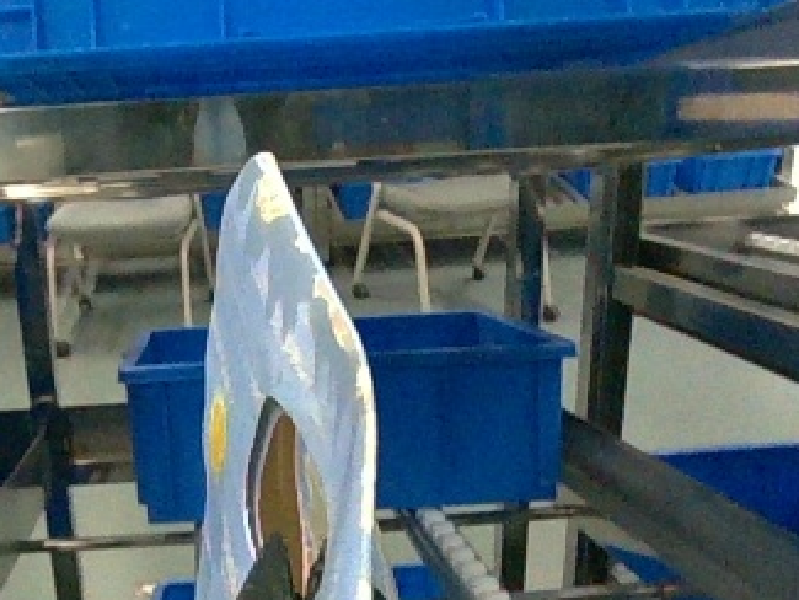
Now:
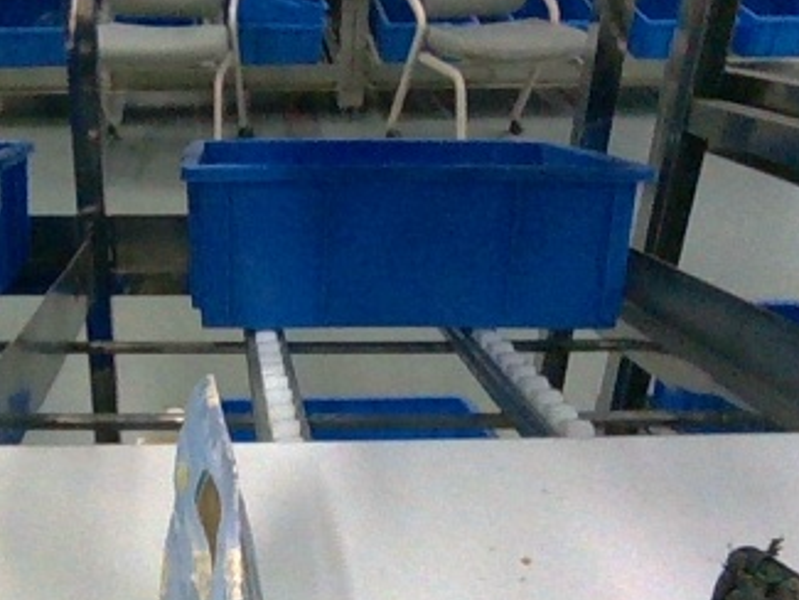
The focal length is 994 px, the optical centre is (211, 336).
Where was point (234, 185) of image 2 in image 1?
[169, 385]
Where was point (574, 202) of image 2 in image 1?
[501, 381]
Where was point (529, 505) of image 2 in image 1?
out of view
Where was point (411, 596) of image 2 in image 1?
out of view
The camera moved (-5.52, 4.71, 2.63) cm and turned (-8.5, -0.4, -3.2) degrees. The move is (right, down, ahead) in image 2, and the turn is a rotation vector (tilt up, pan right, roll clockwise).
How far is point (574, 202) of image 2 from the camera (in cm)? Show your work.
In image 1: (501, 381)
Lens distortion: small
Without the rotation = (501, 381) rotated by (8.5, 0.4, 3.2) degrees = (511, 250)
Parallax in x = 511 - 574 = -63 px
Pixels from centre = 511 - 211 = 300 px
Depth = (focal length · move right - pixels from centre · move ahead) / parallax = (994 · (-5.52) - 300 · 2.63) / (-63) = (-5486.88 - 789) / (-63) = -6275.88 / (-63) = 99.6 cm
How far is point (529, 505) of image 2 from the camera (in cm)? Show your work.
In image 1: out of view, so can't triangulate
Depth by eye ≈ 55.7 cm
